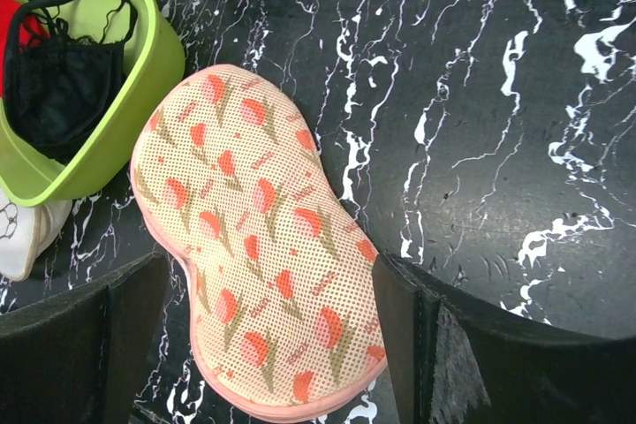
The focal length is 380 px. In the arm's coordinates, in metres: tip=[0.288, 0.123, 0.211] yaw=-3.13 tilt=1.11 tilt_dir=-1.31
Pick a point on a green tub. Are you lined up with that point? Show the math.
Green tub: pixel (35, 180)
Where the gripper would land if it went straight down: (378, 271)
Offset right in the image ≈ -0.400 m
Offset up in the image ≈ 0.117 m
Image right, in the arm's axes = (cos(yaw), sin(yaw)) = (cos(-3.13), sin(-3.13)) = (-1.000, -0.012)
Image up, in the arm's axes = (-sin(yaw), cos(yaw)) = (0.012, -1.000)
Move = offset right × image right + offset up × image up = -0.400 × (-1.000, -0.012) + 0.117 × (0.012, -1.000) = (0.401, -0.112) m
Goal = tip + move = (0.288, 0.123) + (0.401, -0.112) = (0.689, 0.011) m
Distance to move = √(0.401² + (-0.112)²) = 0.416 m
Lined up (within 0.02 m)? 0.416 ≥ 0.02, so no
